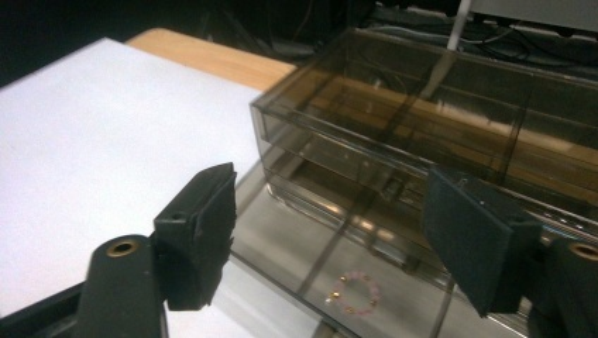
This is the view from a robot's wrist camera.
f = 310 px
### Which lies at a shorter distance from the camera: the spot at (365, 320) or the spot at (268, 35)? Return JSON.
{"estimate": "spot at (365, 320)"}

### Which lies at a shorter distance from the camera: the spot at (533, 24) or the spot at (429, 275)? Return JSON.
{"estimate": "spot at (429, 275)"}

### Which lies at a shorter distance from the camera: the spot at (495, 121) or the spot at (76, 34)? Return JSON.
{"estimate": "spot at (495, 121)"}

### Give the 3D distance separating the spot at (495, 121) and the spot at (268, 35). [cm] Return JSON.
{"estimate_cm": 140.0}

### How far off is the spot at (429, 275) from the spot at (76, 34) (cm)? Return JSON.
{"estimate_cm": 75.9}

